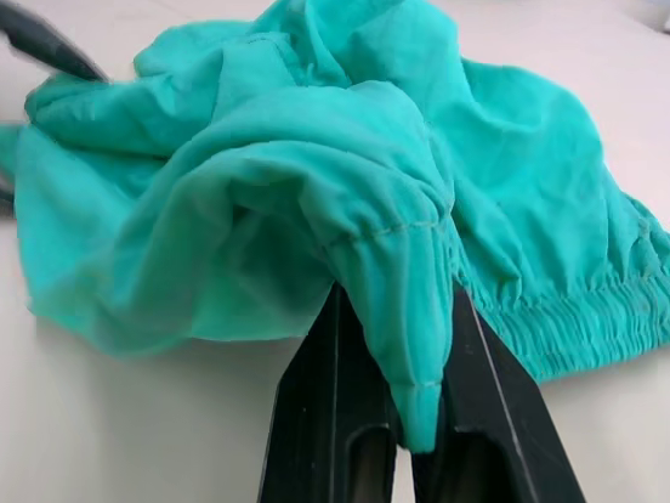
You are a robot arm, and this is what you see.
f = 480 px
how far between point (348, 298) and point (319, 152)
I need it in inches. 0.8 inches
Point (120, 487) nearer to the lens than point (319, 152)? no
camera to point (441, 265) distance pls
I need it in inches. 2.5 inches
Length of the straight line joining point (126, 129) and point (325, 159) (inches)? 7.6 inches
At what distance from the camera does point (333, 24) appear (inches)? 7.0 inches
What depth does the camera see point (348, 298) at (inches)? 2.6 inches
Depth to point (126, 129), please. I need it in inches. 8.9 inches
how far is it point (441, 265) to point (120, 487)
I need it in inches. 5.5 inches
